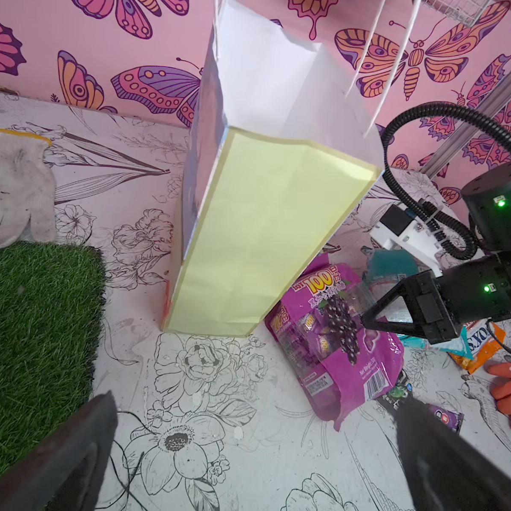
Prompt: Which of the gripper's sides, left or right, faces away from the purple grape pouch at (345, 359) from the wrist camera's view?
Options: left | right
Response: left

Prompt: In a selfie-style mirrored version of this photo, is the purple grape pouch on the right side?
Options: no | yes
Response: no

